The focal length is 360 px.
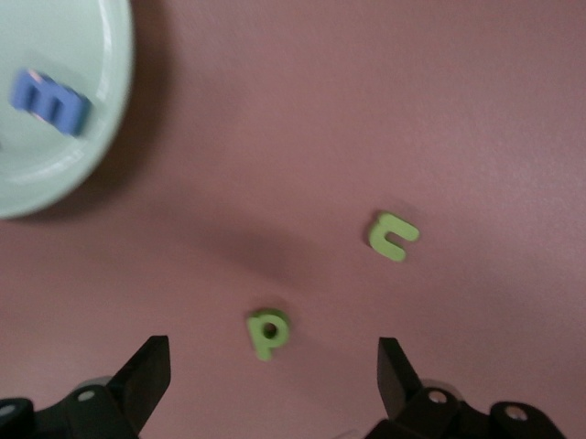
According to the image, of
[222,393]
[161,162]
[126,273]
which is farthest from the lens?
[222,393]

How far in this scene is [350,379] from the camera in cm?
23.8

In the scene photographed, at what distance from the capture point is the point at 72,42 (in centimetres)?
18.7

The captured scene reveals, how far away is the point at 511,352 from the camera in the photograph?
226 mm

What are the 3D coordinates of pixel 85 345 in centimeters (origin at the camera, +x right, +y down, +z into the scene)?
(-14.6, 8.5, 24.5)

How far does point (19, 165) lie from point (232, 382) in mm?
189

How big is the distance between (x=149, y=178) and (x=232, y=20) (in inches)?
3.92

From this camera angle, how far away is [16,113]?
0.198 metres

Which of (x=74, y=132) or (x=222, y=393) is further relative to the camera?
(x=222, y=393)

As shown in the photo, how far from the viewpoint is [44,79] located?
188 millimetres

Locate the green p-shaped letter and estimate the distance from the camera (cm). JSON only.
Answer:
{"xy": [267, 332], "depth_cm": 23.1}

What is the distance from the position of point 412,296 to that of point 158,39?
0.208m

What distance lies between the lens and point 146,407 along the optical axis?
127 mm

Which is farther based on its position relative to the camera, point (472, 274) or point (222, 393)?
point (222, 393)

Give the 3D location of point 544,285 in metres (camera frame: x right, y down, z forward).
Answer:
(0.151, 0.038, 0.213)

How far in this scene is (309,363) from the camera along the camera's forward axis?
0.237 metres

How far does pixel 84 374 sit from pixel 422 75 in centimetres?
29.4

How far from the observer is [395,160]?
7.87 inches
